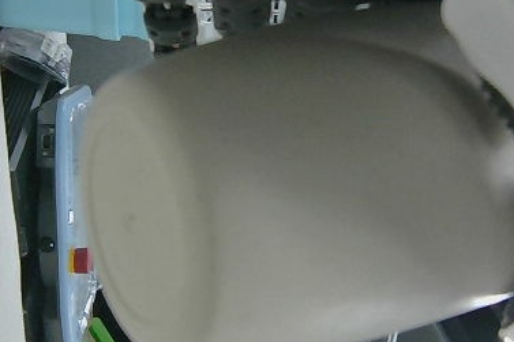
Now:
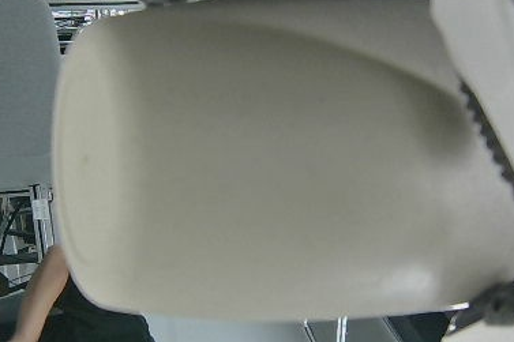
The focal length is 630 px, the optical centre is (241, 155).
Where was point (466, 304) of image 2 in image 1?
on the gripper
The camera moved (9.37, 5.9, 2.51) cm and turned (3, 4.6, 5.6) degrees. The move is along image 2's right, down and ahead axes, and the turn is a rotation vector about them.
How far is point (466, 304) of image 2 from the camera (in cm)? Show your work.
Match in image 1: it moves with the camera, so can't triangulate
Estimated depth ~ 11.6 cm
